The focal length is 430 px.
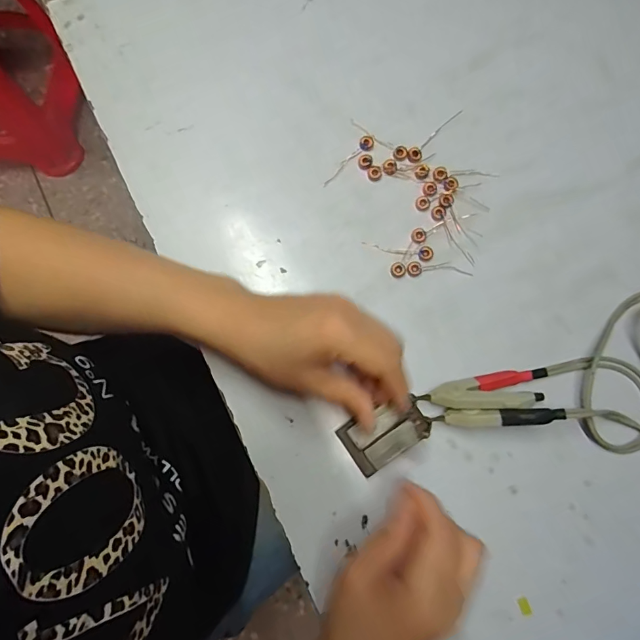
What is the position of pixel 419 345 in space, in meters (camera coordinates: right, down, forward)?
(0.082, 0.021, 0.352)

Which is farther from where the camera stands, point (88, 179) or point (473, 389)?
point (88, 179)

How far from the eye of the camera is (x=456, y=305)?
36.5 centimetres

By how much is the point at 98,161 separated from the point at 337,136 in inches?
41.60

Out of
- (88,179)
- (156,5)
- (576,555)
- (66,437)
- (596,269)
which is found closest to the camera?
(66,437)

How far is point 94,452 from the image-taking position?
0.700ft

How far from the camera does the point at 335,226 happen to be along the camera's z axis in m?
0.38

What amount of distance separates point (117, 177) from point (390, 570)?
4.117 feet

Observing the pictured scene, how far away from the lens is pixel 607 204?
1.276ft

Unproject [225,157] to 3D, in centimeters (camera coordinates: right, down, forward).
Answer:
(-8.6, -14.8, 38.7)

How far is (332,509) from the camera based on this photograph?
331 mm

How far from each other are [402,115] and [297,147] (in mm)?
104

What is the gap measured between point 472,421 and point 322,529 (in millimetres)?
142

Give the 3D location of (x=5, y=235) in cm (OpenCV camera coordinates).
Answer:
(-20.8, -5.6, 28.1)

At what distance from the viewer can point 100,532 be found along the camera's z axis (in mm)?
203

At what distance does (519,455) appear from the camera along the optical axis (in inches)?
13.50

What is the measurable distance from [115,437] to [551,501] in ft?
1.06

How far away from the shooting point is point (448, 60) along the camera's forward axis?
41.6 cm

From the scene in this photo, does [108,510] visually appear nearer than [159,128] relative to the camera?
Yes

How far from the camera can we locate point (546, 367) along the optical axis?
1.158ft

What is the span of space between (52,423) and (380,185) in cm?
31.0

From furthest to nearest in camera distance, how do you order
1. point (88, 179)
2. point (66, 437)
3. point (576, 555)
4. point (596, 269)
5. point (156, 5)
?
point (88, 179), point (156, 5), point (596, 269), point (576, 555), point (66, 437)

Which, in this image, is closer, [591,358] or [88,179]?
[591,358]
